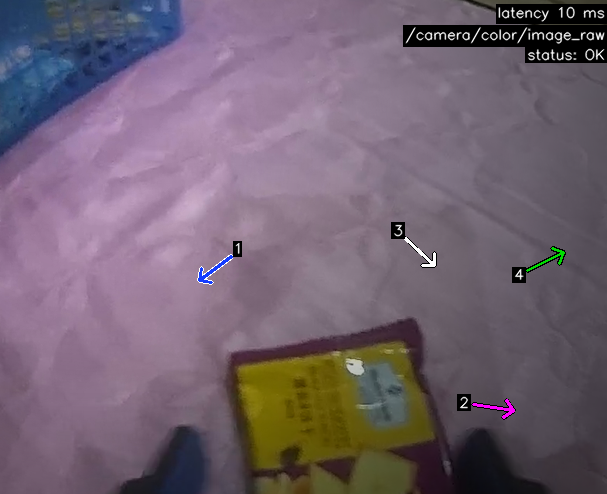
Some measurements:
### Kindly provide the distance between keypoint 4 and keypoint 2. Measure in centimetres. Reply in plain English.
The distance of keypoint 4 from keypoint 2 is about 6.7 cm.

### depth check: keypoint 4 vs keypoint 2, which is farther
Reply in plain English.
Of the two, keypoint 4 and keypoint 2, the farther is keypoint 4.

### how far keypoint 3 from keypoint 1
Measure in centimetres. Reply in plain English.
A straight line from keypoint 3 to keypoint 1 would be 7.6 cm long.

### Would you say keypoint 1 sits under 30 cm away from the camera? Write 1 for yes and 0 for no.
1

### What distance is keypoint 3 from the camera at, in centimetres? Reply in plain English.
The camera sees keypoint 3 at a depth of 15.0 cm.

